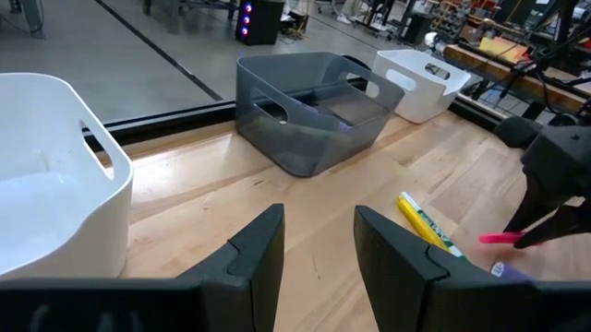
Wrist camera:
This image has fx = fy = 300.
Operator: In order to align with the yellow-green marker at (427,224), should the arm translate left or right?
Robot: right
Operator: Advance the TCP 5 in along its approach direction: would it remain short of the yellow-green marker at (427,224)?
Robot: yep
